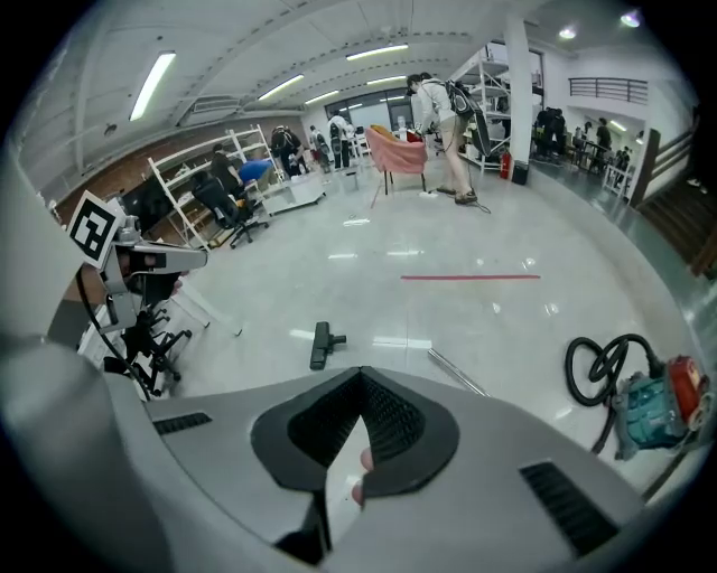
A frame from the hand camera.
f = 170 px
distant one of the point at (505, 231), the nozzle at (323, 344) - the point at (505, 231)
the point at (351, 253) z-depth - 1314 millimetres
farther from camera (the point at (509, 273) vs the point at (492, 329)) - the point at (509, 273)
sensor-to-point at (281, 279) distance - 1298 millimetres
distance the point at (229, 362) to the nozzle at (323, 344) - 689 millimetres
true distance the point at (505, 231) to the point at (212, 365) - 2432 millimetres
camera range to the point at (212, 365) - 852 millimetres
